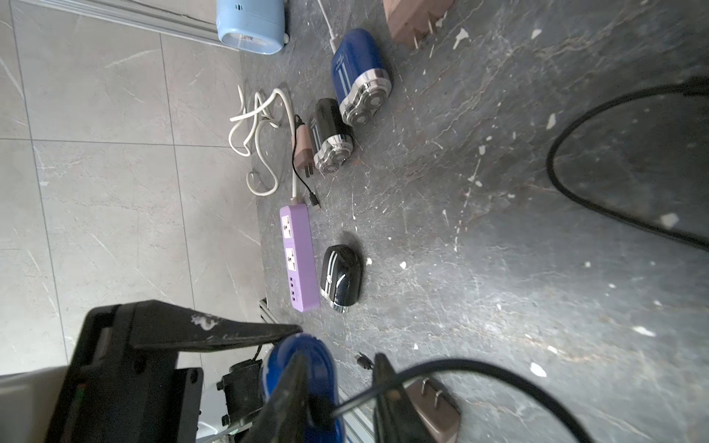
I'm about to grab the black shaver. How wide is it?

~2.0 inches.

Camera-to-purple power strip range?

~15.3 inches.

